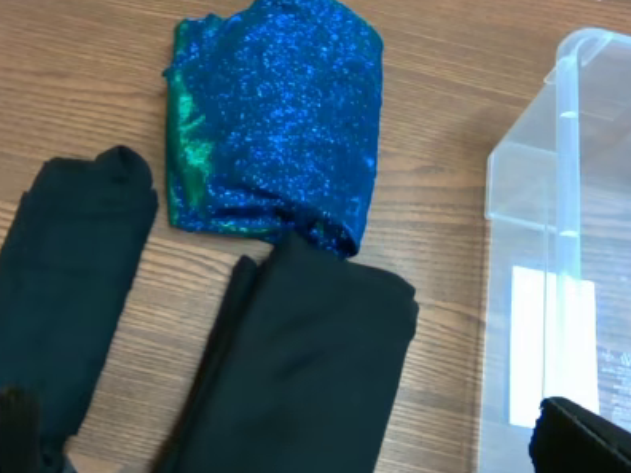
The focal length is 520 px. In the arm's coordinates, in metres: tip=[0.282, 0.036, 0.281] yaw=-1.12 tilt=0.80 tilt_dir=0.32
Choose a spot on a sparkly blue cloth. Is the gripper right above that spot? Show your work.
Sparkly blue cloth: at (273, 74)
Where the gripper would land: (228, 414)
Offset right in the image ≈ 0.022 m
Offset up in the image ≈ 0.234 m
Image right, in the arm's axes = (cos(yaw), sin(yaw)) = (cos(-1.12), sin(-1.12)) = (0.436, -0.900)
Image up, in the arm's axes = (-sin(yaw), cos(yaw)) = (0.900, 0.436)
Move = offset right × image right + offset up × image up = 0.022 × (0.436, -0.900) + 0.234 × (0.900, 0.436) = (0.220, 0.082) m
New position = tip + move = (0.282, 0.036) + (0.220, 0.082) = (0.502, 0.118) m
Length of the move = √(0.220² + 0.082²) = 0.235 m
Lined up (within 0.02 m)? 0.235 ≥ 0.02, so no
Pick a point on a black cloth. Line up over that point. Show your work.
Black cloth: at (32, 347)
Where the gripper would land: (228, 414)
Offset right in the image ≈ -0.131 m
Offset up in the image ≈ 0.040 m
Image right, in the arm's axes = (cos(yaw), sin(yaw)) = (cos(-1.12), sin(-1.12)) = (0.436, -0.900)
Image up, in the arm's axes = (-sin(yaw), cos(yaw)) = (0.900, 0.436)
Move = offset right × image right + offset up × image up = -0.131 × (0.436, -0.900) + 0.040 × (0.900, 0.436) = (-0.021, 0.135) m
New position = tip + move = (0.282, 0.036) + (-0.021, 0.135) = (0.261, 0.171) m
Length of the move = √((-0.021)² + 0.135²) = 0.137 m
Lined up already (within 0.02 m)? 0.137 ≥ 0.02, so no
